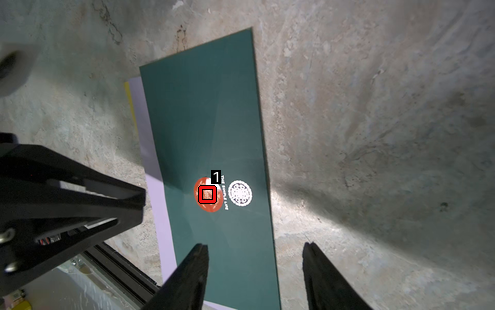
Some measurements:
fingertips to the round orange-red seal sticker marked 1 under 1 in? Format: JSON {"estimate": false}
